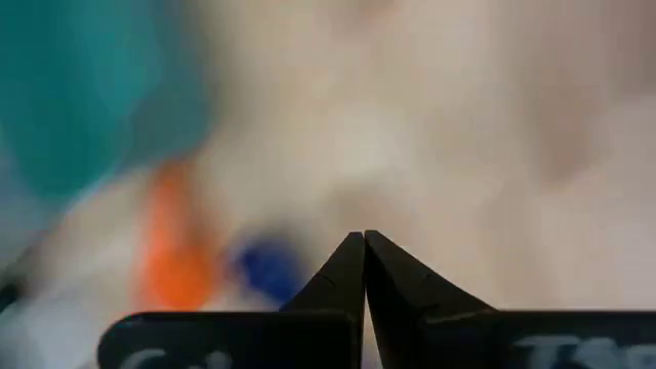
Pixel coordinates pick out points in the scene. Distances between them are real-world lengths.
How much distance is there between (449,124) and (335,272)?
106 mm

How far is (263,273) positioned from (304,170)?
3.33 inches

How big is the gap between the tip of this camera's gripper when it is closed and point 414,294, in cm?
4.6

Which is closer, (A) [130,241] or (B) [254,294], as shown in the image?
(B) [254,294]

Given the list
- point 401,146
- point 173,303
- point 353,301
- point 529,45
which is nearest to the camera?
point 353,301

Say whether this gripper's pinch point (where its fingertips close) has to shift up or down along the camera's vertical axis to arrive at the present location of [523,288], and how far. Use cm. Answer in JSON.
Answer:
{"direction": "down", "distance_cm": 2.9}

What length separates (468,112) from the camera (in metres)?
0.147

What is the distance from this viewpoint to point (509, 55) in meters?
0.135

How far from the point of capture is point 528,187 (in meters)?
0.145

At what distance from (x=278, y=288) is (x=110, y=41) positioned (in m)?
0.212

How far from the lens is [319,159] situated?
187 mm

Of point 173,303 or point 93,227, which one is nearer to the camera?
point 173,303

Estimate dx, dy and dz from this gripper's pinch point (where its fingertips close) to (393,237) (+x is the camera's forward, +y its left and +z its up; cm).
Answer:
(7.0, -2.3, -0.7)

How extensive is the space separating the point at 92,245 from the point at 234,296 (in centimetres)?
18.4

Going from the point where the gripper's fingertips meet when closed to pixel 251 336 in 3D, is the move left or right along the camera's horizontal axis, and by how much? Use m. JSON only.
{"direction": "left", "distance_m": 0.019}

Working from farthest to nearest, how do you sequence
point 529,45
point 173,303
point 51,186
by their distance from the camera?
point 173,303
point 51,186
point 529,45

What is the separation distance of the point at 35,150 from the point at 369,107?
0.777 feet

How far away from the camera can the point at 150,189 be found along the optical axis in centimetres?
26.3

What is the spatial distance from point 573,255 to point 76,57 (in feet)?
1.140

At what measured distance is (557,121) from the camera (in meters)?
0.134

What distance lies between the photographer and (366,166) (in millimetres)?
176

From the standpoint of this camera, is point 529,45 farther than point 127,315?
No

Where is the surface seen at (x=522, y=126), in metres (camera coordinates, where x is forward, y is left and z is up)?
(0.140, -0.081, 0.026)

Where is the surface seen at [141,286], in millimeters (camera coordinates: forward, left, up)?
(305, 175, -91)

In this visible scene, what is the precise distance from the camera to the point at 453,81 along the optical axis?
0.147 meters

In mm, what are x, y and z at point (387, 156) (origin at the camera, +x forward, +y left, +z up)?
(169, -29, 16)

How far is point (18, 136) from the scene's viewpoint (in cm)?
22.7
